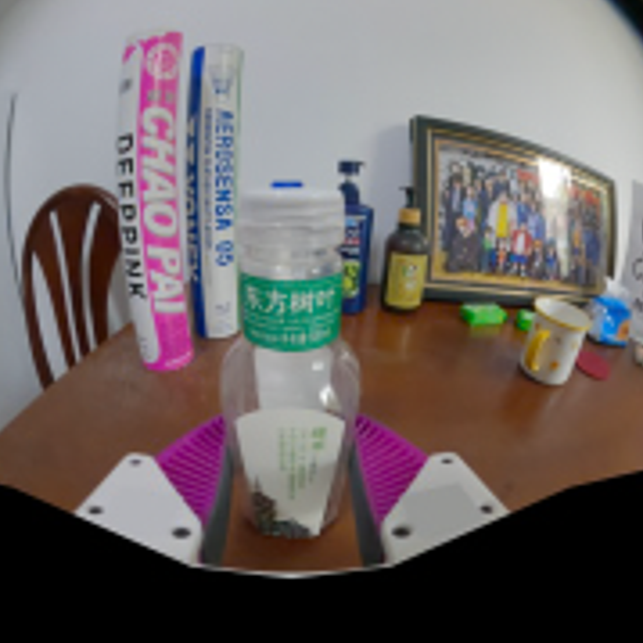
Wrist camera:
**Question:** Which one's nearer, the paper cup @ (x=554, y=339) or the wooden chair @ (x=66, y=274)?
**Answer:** paper cup

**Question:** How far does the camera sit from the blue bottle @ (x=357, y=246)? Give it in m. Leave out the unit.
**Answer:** 0.451

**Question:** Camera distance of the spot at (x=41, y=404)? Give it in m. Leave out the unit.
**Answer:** 0.230

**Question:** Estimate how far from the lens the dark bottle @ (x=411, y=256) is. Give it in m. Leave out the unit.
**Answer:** 0.462

